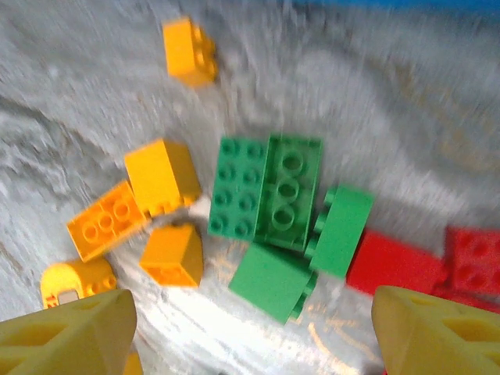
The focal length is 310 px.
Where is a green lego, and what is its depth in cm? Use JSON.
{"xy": [273, 279], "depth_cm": 17.1}
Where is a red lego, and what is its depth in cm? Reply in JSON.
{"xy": [384, 261], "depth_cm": 15.4}
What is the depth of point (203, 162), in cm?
21.7
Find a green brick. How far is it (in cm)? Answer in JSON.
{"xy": [242, 155], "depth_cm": 18.8}
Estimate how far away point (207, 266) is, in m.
0.217
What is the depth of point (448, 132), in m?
0.173
